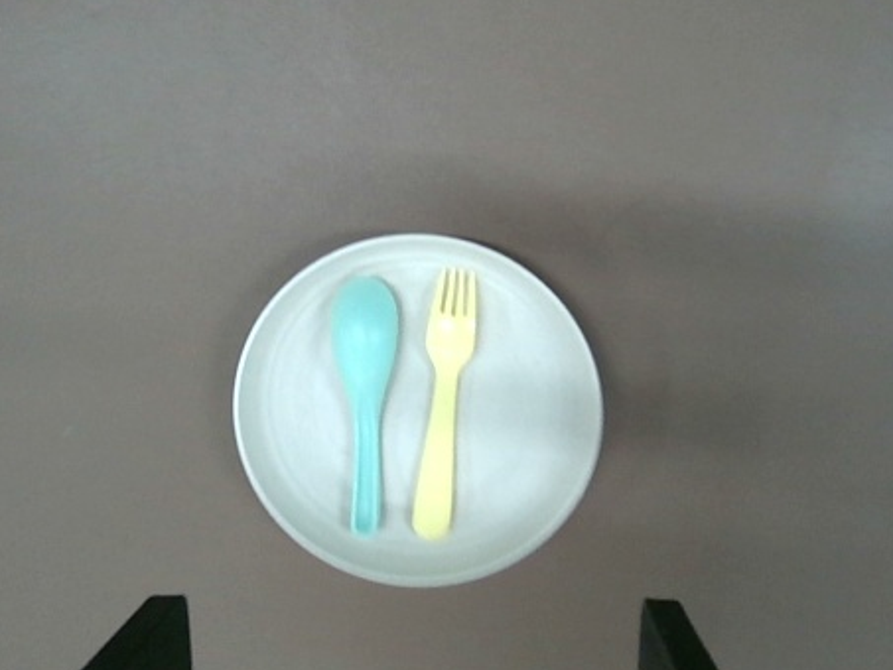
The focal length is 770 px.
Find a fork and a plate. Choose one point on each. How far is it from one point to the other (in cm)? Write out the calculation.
Fork: at (454, 306), depth ≈ 40.6 cm
Plate: at (529, 395), depth ≈ 42.3 cm
Difference across the image ≈ 6.3 cm
Depth difference = 42.3 - 40.6 = 1.7 cm
Distance = √(difference across the image² + depth difference²) = √(6.3² + 1.7²) = 6.5 cm
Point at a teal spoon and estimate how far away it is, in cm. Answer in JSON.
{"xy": [367, 316], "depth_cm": 39.6}
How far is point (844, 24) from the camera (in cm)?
37.9
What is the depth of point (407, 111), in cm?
38.8
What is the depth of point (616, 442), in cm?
43.2
